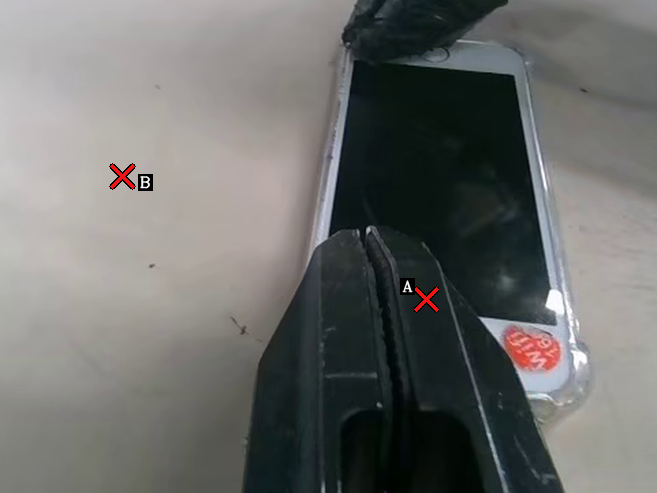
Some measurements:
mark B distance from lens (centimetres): 13
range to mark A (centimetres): 7
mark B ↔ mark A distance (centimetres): 9
